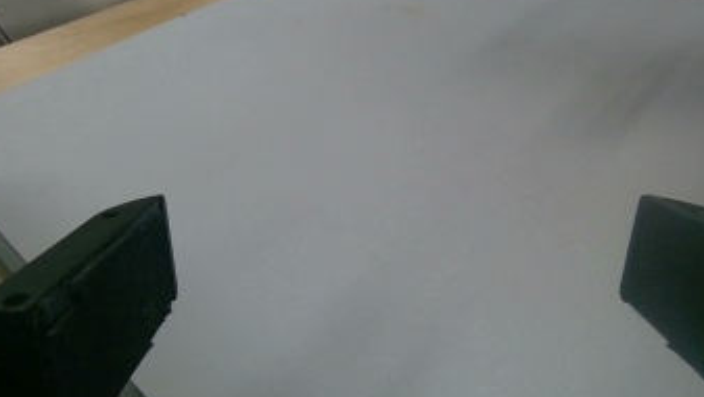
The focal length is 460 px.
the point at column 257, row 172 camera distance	0.27 m
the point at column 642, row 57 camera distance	0.38 m
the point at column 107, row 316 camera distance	0.07 m
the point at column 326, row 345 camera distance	0.20 m
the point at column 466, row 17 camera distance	0.42 m
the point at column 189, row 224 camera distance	0.25 m
